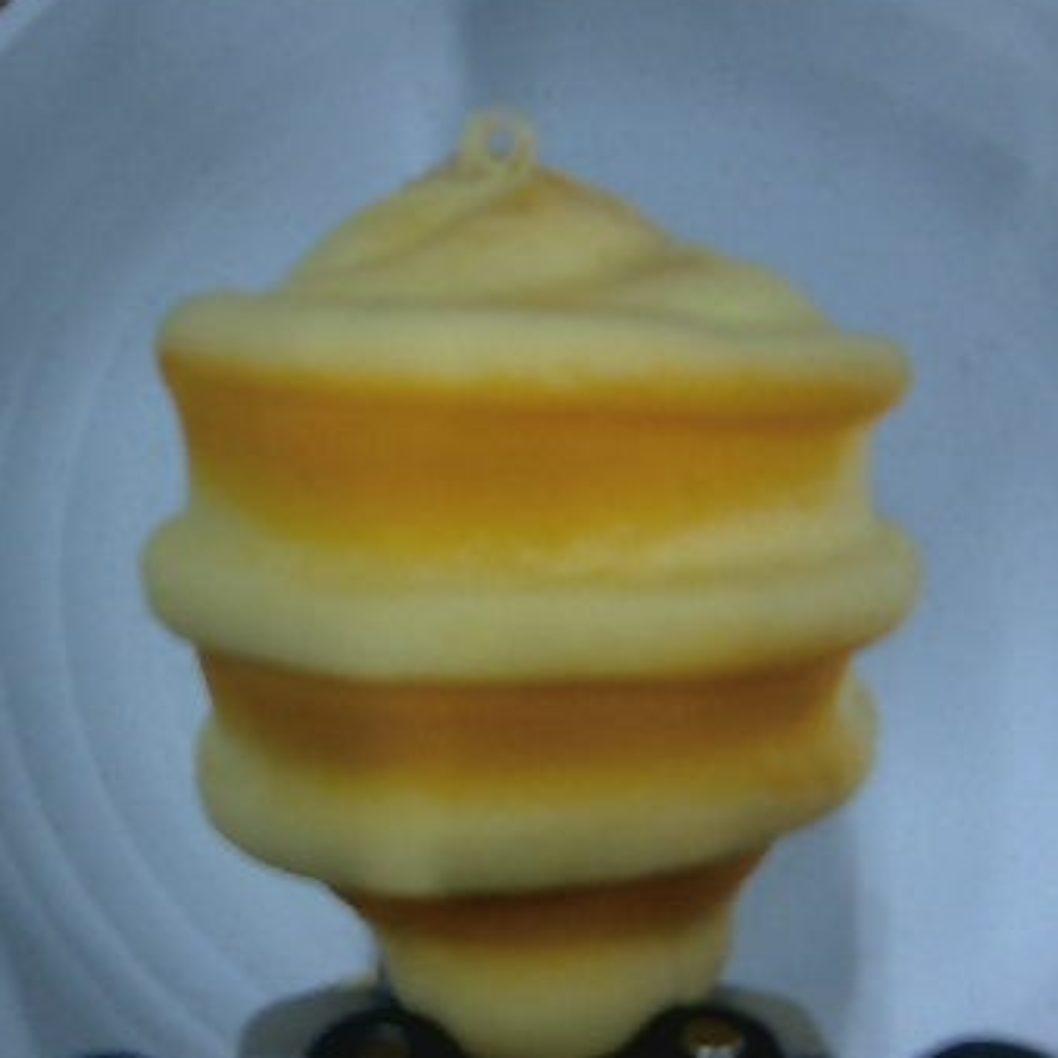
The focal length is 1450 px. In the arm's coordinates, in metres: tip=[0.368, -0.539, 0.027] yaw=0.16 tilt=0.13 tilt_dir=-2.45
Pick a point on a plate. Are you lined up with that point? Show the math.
Plate: pixel (928, 45)
Going straight down, the gripper lands at: (514, 798)
Gap right in the image ≈ 0.047 m
Gap up in the image ≈ 0.095 m
Image right, in the arm's axes = (cos(yaw), sin(yaw)) = (cos(0.16), sin(0.16)) = (0.987, 0.159)
Image up, in the arm's axes = (-sin(yaw), cos(yaw)) = (-0.159, 0.987)
Move = gap right · image right + gap up · image up = 0.047 · (0.987, 0.159) + 0.095 · (-0.159, 0.987) = (0.031, 0.101) m
New position = tip + move = (0.368, -0.539) + (0.031, 0.101) = (0.399, -0.438) m
Length of the move = √(0.031² + 0.101²) = 0.106 m
Lined up (within 0.02 m)? 0.106 ≥ 0.02, so no
